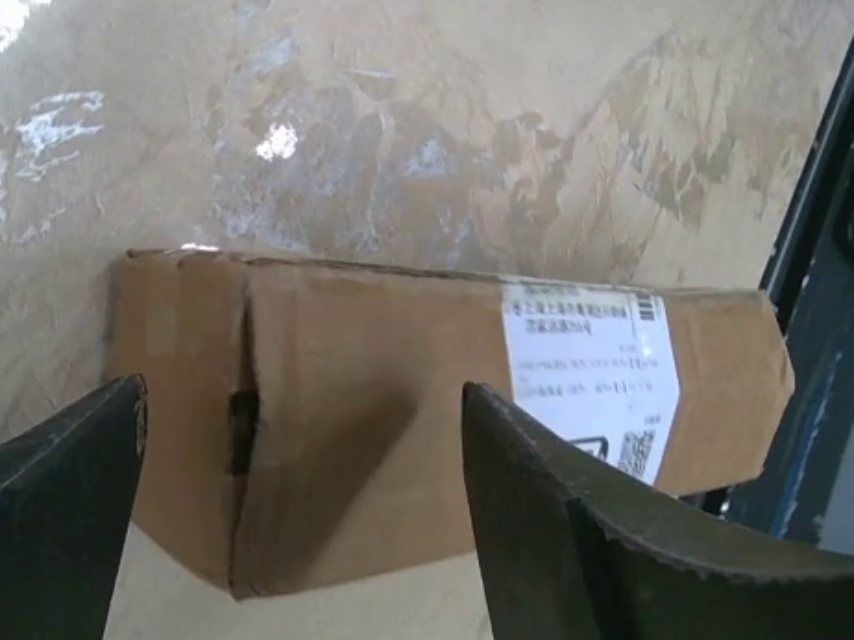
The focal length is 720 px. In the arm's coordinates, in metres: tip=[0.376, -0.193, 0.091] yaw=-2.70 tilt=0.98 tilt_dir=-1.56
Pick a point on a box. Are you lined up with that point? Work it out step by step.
Box: at (302, 459)
Going straight down, the gripper lands at: (301, 394)
Error right in the image ≈ 0.000 m
Error up in the image ≈ -0.013 m
Image right, in the arm's axes = (cos(yaw), sin(yaw)) = (cos(-2.70), sin(-2.70)) = (-0.904, -0.427)
Image up, in the arm's axes = (-sin(yaw), cos(yaw)) = (0.427, -0.904)
Move = error right * image right + error up * image up = 0.000 * (-0.904, -0.427) + (-0.013) * (0.427, -0.904) = (-0.006, 0.012) m
Goal = tip + move = (0.376, -0.193) + (-0.006, 0.012) = (0.370, -0.181) m
Length of the move = sqrt((-0.006)^2 + 0.012^2) = 0.013 m
Lined up (within 0.02 m)? 0.013 < 0.02, so yes
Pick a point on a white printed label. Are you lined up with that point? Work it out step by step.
White printed label: at (594, 372)
Going straight down, the gripper lands at: (301, 394)
Error right in the image ≈ 0.095 m
Error up in the image ≈ -0.002 m
Image right, in the arm's axes = (cos(yaw), sin(yaw)) = (cos(-2.70), sin(-2.70)) = (-0.904, -0.427)
Image up, in the arm's axes = (-sin(yaw), cos(yaw)) = (0.427, -0.904)
Move = error right * image right + error up * image up = 0.095 * (-0.904, -0.427) + (-0.002) * (0.427, -0.904) = (-0.087, -0.039) m
Goal = tip + move = (0.376, -0.193) + (-0.087, -0.039) = (0.289, -0.232) m
Length of the move = sqrt((-0.087)^2 + (-0.039)^2) = 0.095 m
Lined up (within 0.02 m)? 0.095 >= 0.02, so no
